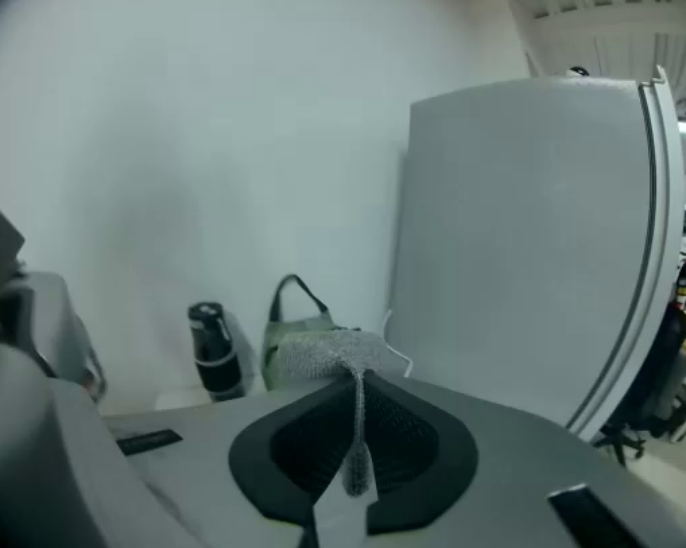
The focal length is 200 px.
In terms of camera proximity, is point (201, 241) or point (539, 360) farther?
point (201, 241)

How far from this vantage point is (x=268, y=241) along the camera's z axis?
20.41 inches

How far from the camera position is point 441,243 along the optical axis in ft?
1.45

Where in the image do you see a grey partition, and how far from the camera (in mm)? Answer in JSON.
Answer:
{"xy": [535, 249], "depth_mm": 281}

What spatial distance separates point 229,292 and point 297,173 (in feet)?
1.19

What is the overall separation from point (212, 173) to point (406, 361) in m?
0.70

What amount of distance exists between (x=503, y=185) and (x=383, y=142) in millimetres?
397

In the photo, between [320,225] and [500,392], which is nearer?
[500,392]

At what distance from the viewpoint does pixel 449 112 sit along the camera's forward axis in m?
0.35

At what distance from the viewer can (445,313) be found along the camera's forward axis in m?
0.45

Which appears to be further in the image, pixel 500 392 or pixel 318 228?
pixel 318 228

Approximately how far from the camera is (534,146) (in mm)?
243

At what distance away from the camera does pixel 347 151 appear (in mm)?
527

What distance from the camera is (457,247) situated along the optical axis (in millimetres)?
410

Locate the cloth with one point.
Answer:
(330, 357)

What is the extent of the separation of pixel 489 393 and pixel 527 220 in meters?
0.38

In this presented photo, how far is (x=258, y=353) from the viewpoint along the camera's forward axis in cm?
58.2

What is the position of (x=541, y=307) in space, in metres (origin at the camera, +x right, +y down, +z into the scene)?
(0.366, 0.068, 0.282)

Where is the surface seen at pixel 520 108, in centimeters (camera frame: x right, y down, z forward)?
(33.9, -32.0, 23.8)
